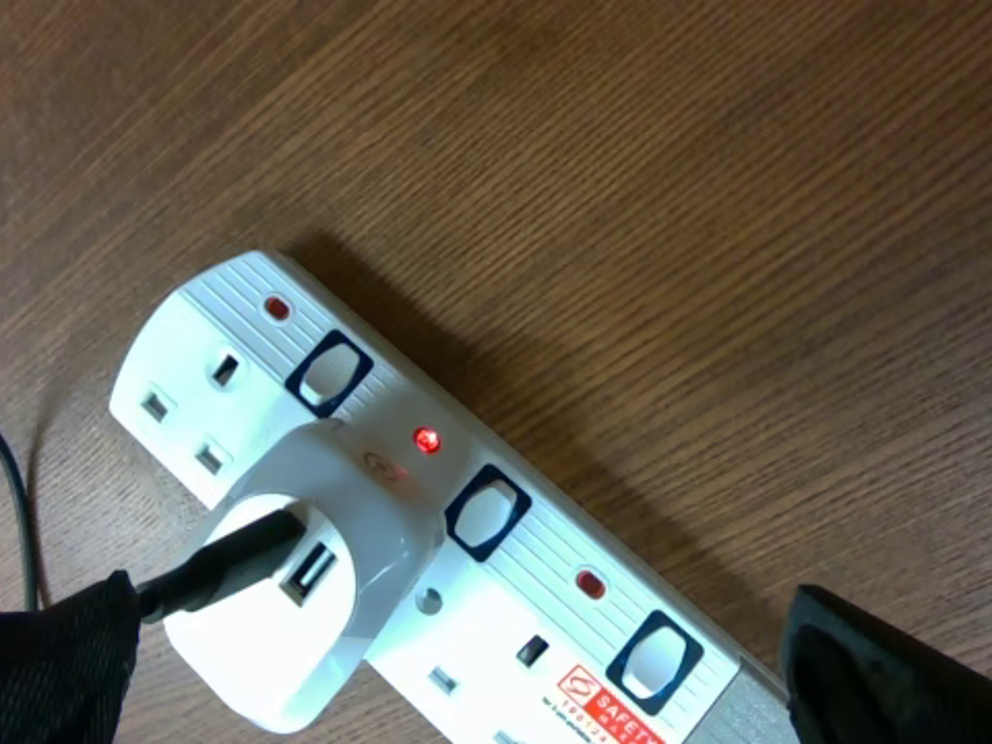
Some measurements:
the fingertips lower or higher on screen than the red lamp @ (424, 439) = lower
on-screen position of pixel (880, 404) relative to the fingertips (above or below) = above
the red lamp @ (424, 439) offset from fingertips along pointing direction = 3.0 inches
